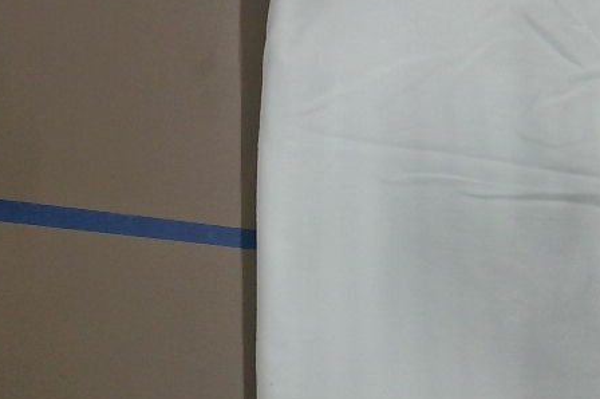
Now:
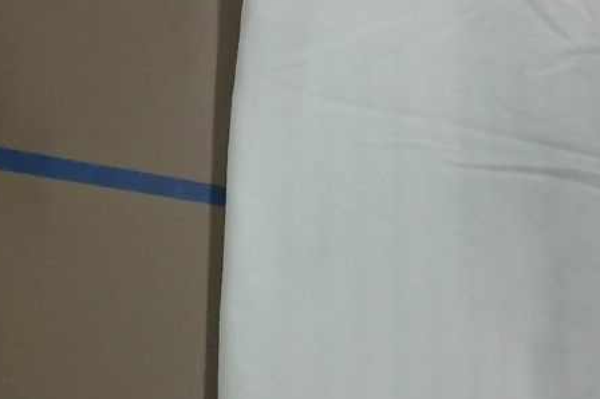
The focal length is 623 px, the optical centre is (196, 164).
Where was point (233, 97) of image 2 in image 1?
[259, 142]
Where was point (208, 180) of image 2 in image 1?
[238, 224]
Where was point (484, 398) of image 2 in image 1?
out of view
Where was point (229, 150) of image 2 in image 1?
[258, 195]
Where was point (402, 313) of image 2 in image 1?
[432, 347]
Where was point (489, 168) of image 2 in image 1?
[509, 198]
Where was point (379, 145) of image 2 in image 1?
[402, 181]
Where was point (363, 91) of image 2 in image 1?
[383, 130]
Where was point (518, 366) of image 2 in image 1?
[547, 392]
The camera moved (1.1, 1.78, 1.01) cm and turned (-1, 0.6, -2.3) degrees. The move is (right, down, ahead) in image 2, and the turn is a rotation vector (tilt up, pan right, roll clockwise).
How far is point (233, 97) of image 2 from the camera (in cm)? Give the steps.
Same point in image 1: (259, 142)
Lens distortion: small
Corrected for the turn = (259, 142) rotated by (1, -0.6, 2.3) degrees = (254, 134)
Parallax in y = 134 - 97 = 37 px
Pixels from centre = 134 - 164 = -30 px
Depth = (focal length * move down - pixels from centre * move ahead) / parallax = (623 * 1.78 - (-30) * 1.01) / 37 = (1108.94 - (-30.3)) / 37 = 1139.24 / 37 = 30.8 cm
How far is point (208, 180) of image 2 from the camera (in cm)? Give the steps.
Same point in image 1: (238, 224)
Lens distortion: small
Corrected for the turn = (238, 224) rotated by (1, -0.6, 2.3) degrees = (229, 215)
Parallax in y = 215 - 180 = 35 px
Pixels from centre = 215 - 164 = 51 px
Depth = (focal length * move down - pixels from centre * move ahead) / parallax = (623 * 1.78 - 51 * 1.01) / 35 = (1108.94 - 51.51) / 35 = 1057.43 / 35 = 30.2 cm
